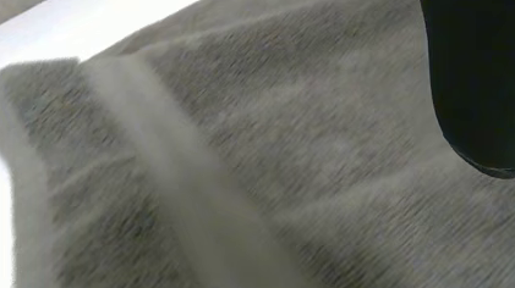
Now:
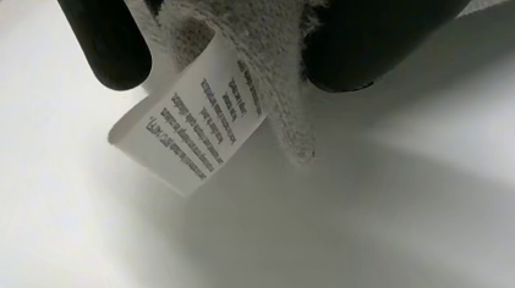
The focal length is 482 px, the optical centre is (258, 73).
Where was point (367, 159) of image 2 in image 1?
out of view
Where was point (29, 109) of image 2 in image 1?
out of view
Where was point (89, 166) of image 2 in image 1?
out of view
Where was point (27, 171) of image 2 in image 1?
out of view
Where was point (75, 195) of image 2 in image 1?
out of view
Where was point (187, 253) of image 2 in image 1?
out of view
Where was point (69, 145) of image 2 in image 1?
out of view
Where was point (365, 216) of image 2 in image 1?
out of view
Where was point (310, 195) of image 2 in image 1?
out of view
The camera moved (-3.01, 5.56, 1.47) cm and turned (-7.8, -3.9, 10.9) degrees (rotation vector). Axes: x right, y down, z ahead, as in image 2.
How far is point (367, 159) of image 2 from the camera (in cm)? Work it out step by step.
Match in image 1: out of view, so can't triangulate
Depth by eye ≈ 15.0 cm
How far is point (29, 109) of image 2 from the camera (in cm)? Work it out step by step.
Match in image 1: out of view, so can't triangulate
Depth by eye ≈ 31.0 cm
